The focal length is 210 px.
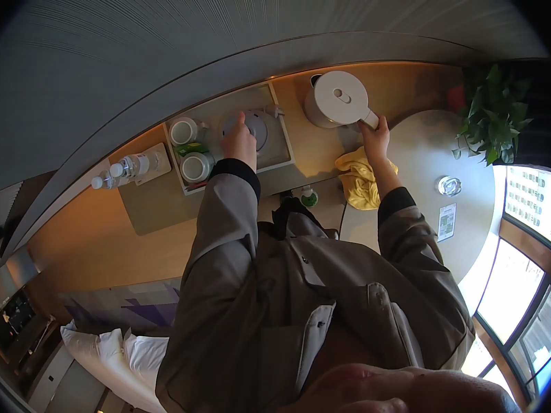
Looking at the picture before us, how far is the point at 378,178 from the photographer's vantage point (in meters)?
0.43

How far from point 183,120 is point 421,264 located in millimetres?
620

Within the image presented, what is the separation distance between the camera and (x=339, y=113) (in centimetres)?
42.0

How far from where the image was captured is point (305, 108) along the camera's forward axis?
54.8cm

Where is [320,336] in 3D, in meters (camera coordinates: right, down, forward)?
(0.038, 0.105, 0.146)

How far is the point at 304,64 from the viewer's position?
41.3 centimetres

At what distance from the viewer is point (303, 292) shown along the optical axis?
214 mm

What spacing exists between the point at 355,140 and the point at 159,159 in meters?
0.60

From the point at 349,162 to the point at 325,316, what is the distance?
509mm

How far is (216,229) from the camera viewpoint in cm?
28.1

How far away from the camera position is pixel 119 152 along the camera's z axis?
1.910 ft

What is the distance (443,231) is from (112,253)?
92.69 inches

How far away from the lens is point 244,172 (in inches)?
14.87

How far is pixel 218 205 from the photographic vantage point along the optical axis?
0.987 feet

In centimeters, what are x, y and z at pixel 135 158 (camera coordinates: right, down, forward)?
(-35.7, -12.8, 44.5)

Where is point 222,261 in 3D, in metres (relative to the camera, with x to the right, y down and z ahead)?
(-0.063, 0.066, 0.243)

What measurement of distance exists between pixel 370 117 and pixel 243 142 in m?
0.29
